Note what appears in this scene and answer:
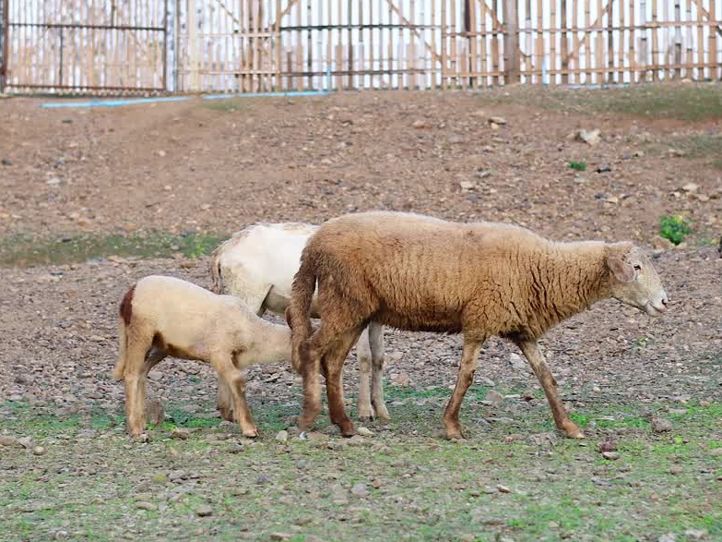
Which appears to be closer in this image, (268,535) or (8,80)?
(268,535)

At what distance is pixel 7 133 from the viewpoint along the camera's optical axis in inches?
867

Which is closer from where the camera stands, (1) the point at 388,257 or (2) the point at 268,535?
(2) the point at 268,535

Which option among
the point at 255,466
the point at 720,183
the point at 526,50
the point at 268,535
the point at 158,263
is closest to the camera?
the point at 268,535

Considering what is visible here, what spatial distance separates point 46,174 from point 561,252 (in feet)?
43.2

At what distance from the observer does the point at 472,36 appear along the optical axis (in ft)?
77.8

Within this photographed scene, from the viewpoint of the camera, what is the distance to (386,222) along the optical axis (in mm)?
8841

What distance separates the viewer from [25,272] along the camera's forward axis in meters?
15.7

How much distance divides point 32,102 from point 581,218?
10.9 meters

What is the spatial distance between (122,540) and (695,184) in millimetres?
13723

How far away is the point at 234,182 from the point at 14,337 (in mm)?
7218

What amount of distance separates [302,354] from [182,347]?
803mm

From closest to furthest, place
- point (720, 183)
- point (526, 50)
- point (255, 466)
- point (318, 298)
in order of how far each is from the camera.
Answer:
1. point (255, 466)
2. point (318, 298)
3. point (720, 183)
4. point (526, 50)

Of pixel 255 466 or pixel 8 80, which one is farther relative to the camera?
pixel 8 80

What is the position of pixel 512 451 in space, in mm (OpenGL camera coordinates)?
(897, -1068, -8014)

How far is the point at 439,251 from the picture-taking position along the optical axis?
8.66m

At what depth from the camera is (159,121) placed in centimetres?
2223

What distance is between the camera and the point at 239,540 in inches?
245

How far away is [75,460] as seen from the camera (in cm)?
798

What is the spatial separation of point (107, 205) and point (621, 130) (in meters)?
7.91

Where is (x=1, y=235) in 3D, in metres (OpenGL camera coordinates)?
(-4.91, 0.48, -18.21)

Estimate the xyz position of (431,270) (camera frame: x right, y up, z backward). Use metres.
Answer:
(0.45, 0.01, -8.62)

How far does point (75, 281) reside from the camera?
583 inches
